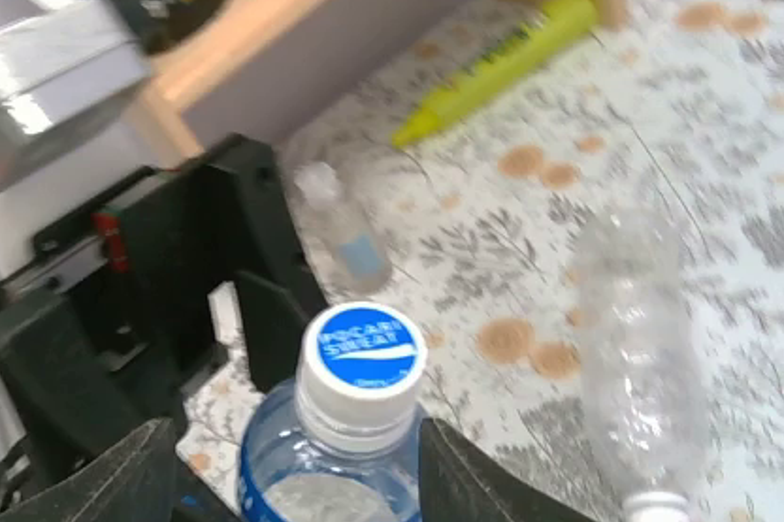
[request] Looking at the white cap at [362, 362], how wide is it?
[reply] I'd estimate 2.9 cm.
[request] Which of the bottle at [643, 389] or the white cap at [362, 362] is the shorter distance from the camera?
[reply] That would be the white cap.
